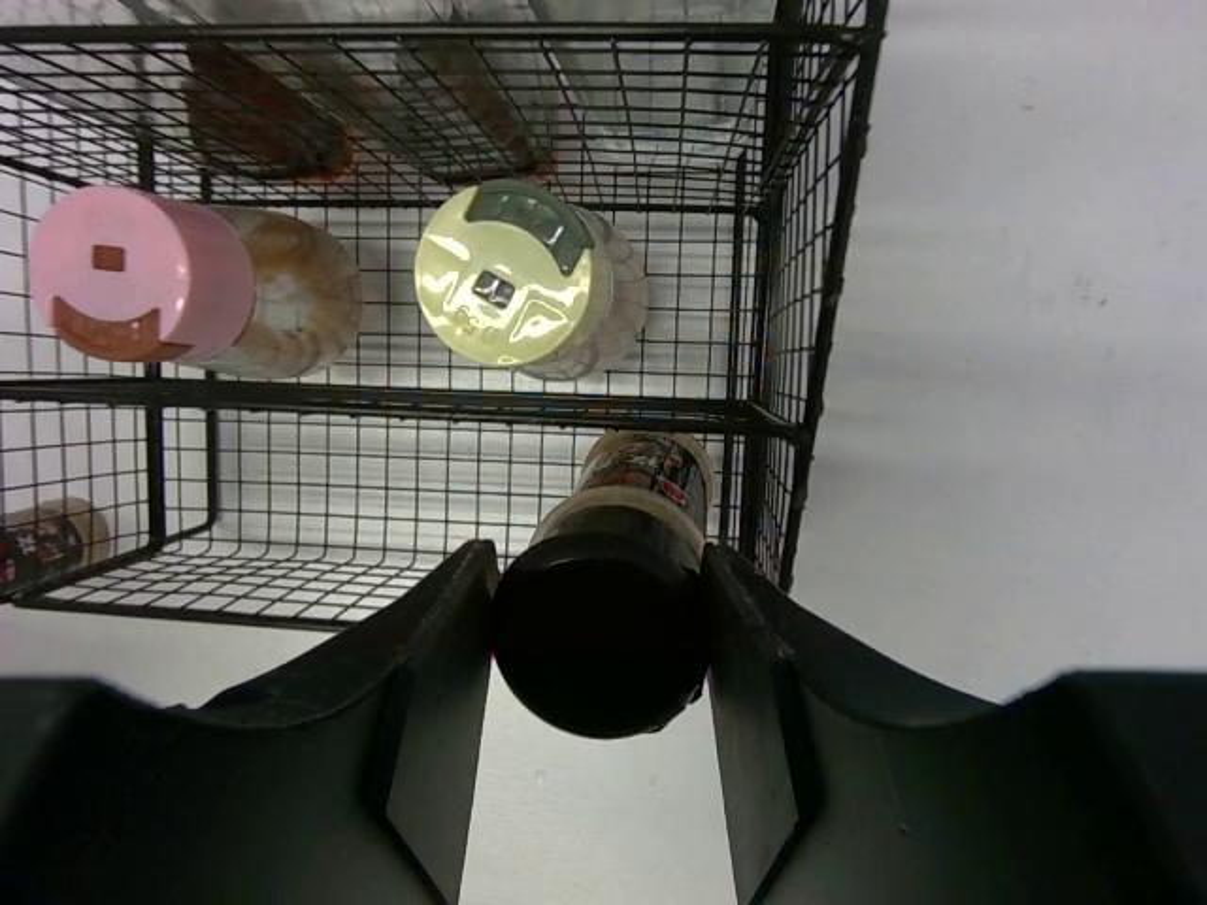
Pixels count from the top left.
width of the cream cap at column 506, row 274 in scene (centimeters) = 4.7
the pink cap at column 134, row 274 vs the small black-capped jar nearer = small black-capped jar
